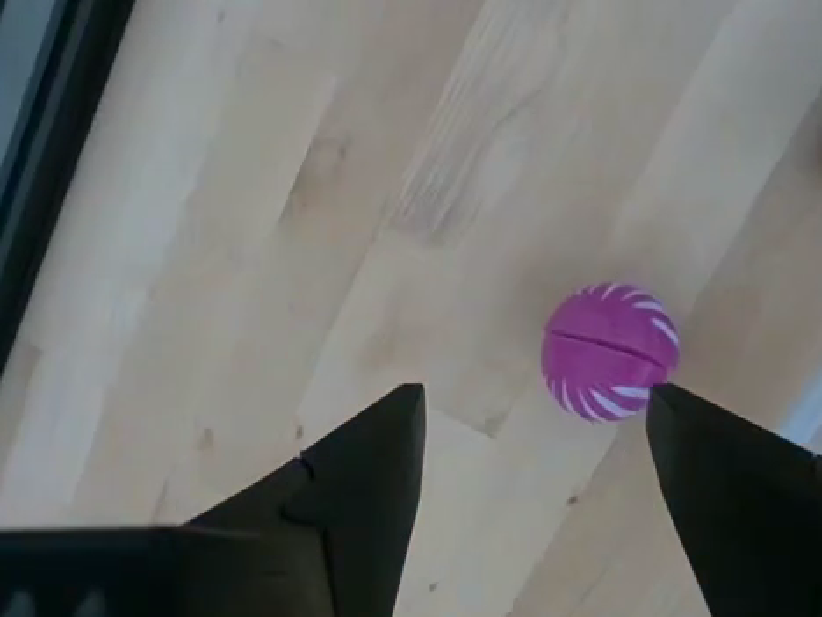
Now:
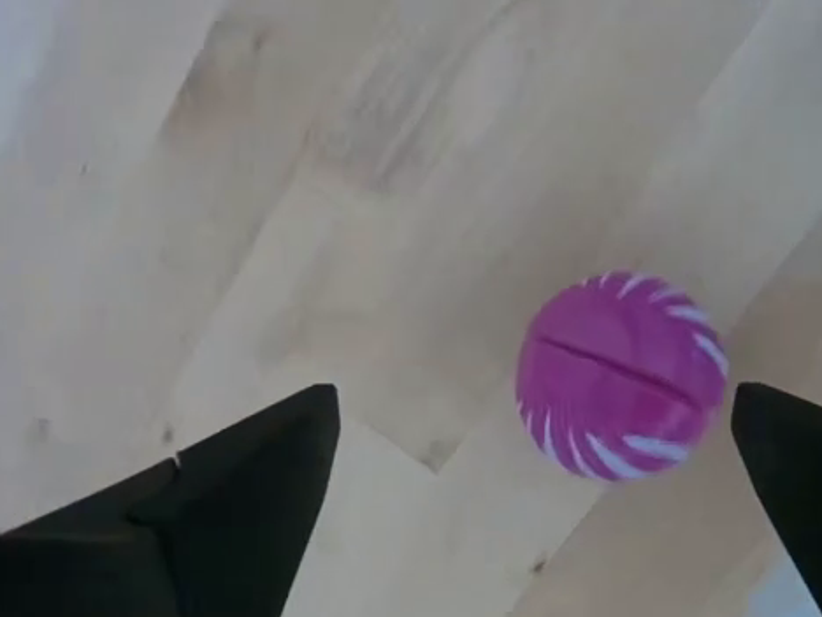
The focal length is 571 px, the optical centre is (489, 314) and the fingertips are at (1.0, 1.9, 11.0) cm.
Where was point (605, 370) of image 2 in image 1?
[597, 347]
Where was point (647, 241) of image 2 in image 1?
[622, 262]
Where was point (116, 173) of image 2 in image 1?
[251, 250]
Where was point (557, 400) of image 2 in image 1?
[569, 372]
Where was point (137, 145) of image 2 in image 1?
[264, 230]
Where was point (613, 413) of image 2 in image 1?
[606, 375]
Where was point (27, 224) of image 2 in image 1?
[189, 291]
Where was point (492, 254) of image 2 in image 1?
[516, 279]
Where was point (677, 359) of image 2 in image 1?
[643, 335]
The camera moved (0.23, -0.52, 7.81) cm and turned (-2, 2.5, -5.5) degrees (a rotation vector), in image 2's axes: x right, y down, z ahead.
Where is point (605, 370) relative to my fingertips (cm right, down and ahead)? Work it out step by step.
Match in image 1: (597, 347)
Lens distortion: small
Without the rotation = (597, 347) rotated by (2, -2.5, 5.5) degrees = (569, 336)
Shift in x = 569 - 605 = -36 px
Pixels from centre = 569 - 489 = 80 px
Depth = (focal length · move right - pixels from centre · move ahead) / shift = (571 · 0.23 - 80 · 7.81) / (-36) = (131.33 - 624.8) / (-36) = -493.47 / (-36) = 13.7 cm
Right of the camera = (x - centre x) · depth / focal length = (605 - 489) · 13.7 / 571 = 2.8 cm
Down from the camera = (y - centre y) · depth / focal length = (370 - 314) · 13.7 / 571 = 1.3 cm
Offset = (right, down, depth) - fingertips = (2.8, 1.3, 13.7) - (1.0, 1.9, 11.0) = (1.8, -0.6, 2.7) cm
Between the fingers? no
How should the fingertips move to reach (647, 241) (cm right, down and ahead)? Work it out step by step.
Match in image 1: (622, 262)
Lens distortion: small
Without the rotation = (622, 262) rotated by (2, -2.5, 5.5) degrees = (602, 254)
Shift in x = 602 - 647 = -45 px
Pixels from centre = 602 - 489 = 113 px
Depth = (focal length · move right - pixels from centre · move ahead) / shift = (571 · 0.23 - 113 · 7.81) / (-45) = (131.33 - 882.53) / (-45) = -751.2 / (-45) = 16.7 cm
Right of the camera = (x - centre x) · depth / focal length = (647 - 489) · 16.7 / 571 = 4.6 cm
Down from the camera = (y - centre y) · depth / focal length = (241 - 314) · 16.7 / 571 = -2.1 cm
Offset = (right, down, depth) - fingertips = (4.6, -2.1, 16.7) - (1.0, 1.9, 11.0) = (3.6, -4.0, 5.7) cm
Between the fingers? no
